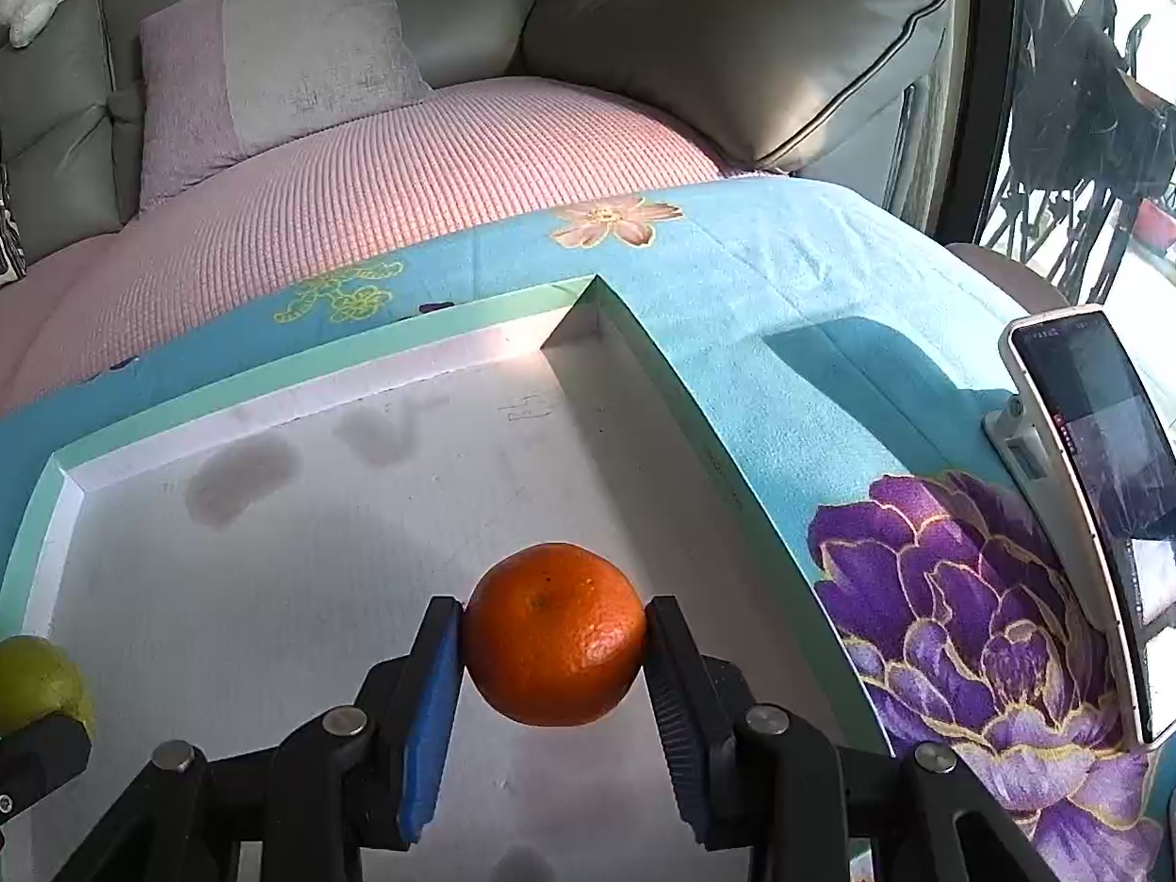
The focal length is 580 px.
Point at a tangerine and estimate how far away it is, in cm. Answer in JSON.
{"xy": [552, 630], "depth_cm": 10.3}
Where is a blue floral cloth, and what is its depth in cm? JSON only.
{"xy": [830, 341], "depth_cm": 23.8}
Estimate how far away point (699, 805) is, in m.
0.069
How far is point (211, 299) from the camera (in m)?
0.368
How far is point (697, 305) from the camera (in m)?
0.265
